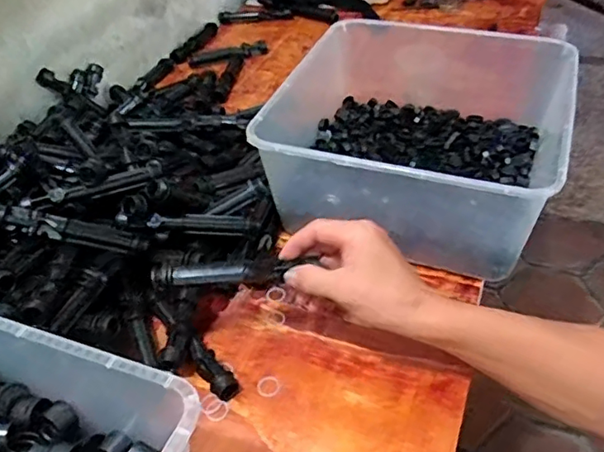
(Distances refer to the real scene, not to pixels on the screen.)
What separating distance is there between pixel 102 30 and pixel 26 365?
22.58 inches

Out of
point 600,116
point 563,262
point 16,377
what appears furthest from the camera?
point 600,116

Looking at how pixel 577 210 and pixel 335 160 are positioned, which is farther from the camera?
pixel 577 210

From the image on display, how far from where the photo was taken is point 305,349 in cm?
51.3

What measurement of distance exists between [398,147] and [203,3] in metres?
0.552

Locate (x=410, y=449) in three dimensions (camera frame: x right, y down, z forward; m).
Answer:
(0.088, 0.181, 0.438)

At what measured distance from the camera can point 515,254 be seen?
514 mm

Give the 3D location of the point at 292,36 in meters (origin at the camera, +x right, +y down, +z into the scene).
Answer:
(-0.017, -0.351, 1.000)

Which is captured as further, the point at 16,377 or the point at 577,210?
the point at 577,210

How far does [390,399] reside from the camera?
1.547 feet

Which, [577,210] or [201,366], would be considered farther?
[577,210]

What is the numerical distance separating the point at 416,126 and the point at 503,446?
662 mm

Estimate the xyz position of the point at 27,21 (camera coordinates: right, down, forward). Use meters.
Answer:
(-0.349, -0.261, 0.686)

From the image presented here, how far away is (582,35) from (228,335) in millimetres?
2422

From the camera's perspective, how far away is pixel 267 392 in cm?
48.4

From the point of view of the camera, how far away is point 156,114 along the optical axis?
0.776 m

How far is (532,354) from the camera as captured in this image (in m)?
0.419

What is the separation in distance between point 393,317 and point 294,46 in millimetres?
687

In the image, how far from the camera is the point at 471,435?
103.4cm

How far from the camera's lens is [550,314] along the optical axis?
1.408m

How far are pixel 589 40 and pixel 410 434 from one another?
2434 mm

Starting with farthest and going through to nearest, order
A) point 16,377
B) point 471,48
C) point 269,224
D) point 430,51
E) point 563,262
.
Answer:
1. point 563,262
2. point 471,48
3. point 430,51
4. point 269,224
5. point 16,377

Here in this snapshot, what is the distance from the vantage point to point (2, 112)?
68.0 centimetres
